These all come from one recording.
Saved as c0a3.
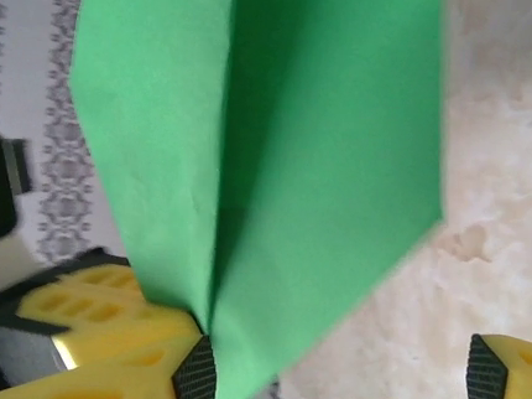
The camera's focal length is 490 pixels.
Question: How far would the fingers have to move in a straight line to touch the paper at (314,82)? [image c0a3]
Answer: Around 0.064 meters, I'd say.

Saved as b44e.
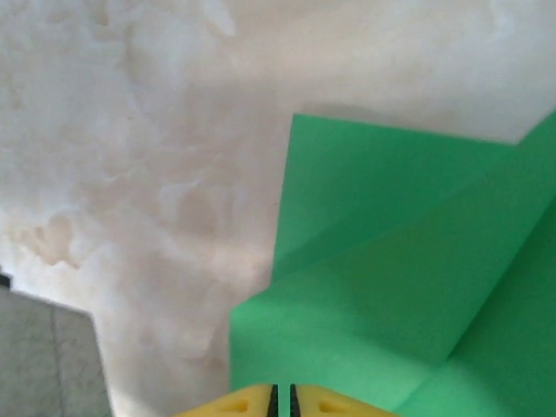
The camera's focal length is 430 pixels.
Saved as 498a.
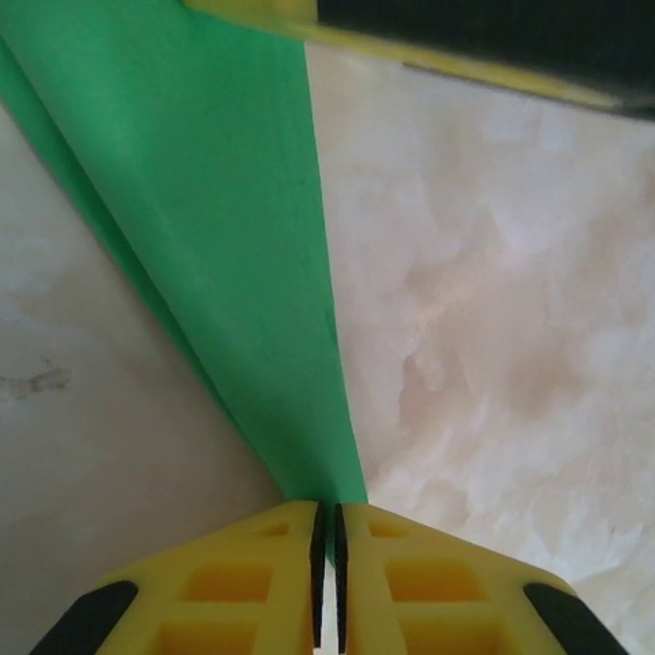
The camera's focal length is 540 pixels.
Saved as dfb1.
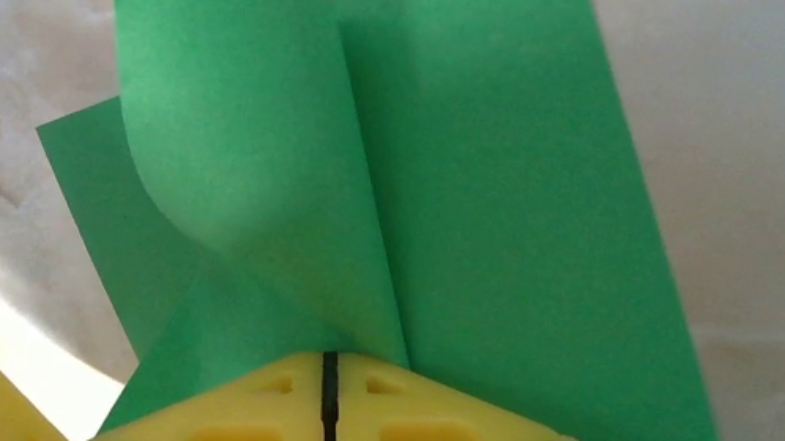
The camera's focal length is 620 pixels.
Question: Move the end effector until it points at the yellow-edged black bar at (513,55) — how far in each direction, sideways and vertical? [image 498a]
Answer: Shift 0.016 meters to the right and 0.073 meters up.

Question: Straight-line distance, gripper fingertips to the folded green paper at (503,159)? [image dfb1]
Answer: About 0.045 meters.

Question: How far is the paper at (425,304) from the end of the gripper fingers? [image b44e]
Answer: I estimate 0.042 meters.

